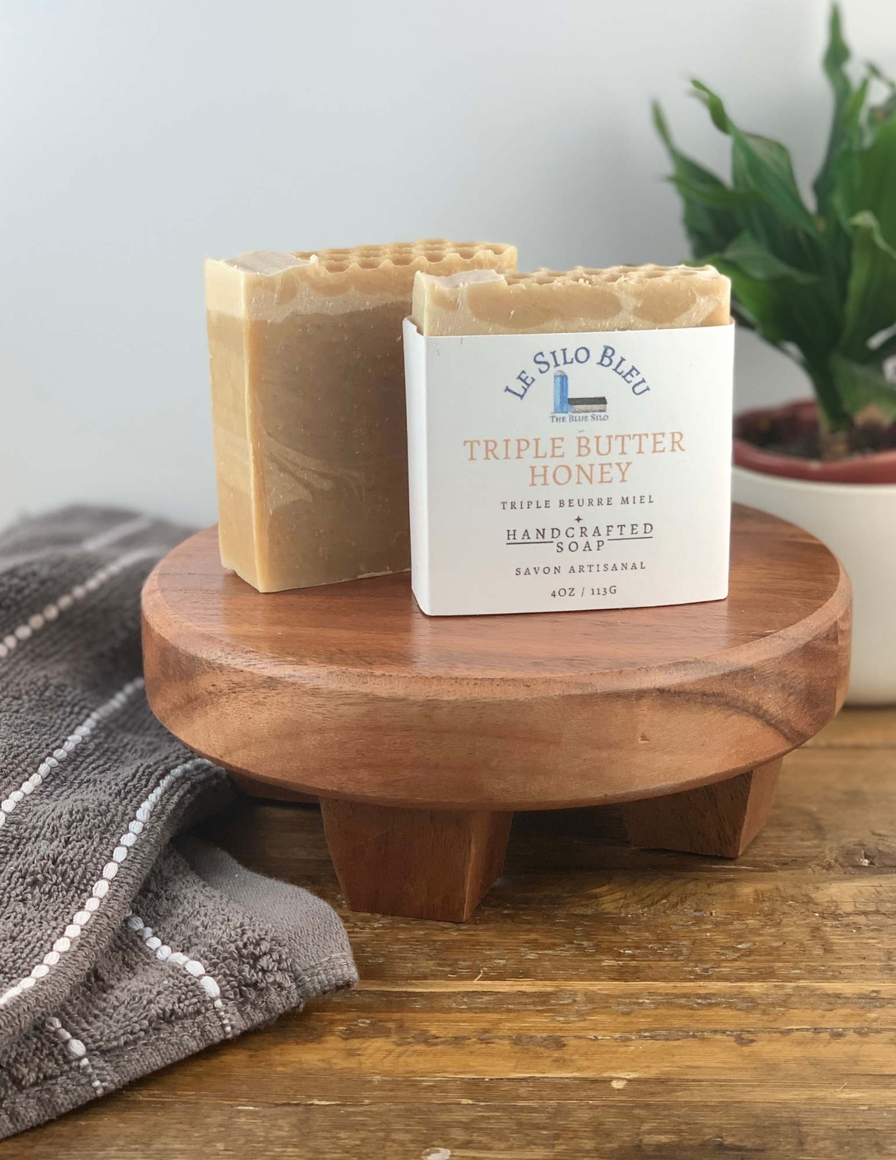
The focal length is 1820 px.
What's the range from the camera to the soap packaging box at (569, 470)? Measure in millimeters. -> About 449 mm
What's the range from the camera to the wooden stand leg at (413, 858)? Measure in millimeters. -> About 454 mm
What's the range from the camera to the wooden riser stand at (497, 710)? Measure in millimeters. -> About 414 mm
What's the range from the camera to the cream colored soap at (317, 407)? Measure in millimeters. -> About 464 mm
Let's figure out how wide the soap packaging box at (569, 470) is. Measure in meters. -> About 0.079 m
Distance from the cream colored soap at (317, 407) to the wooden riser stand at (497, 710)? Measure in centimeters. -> About 9.9 cm
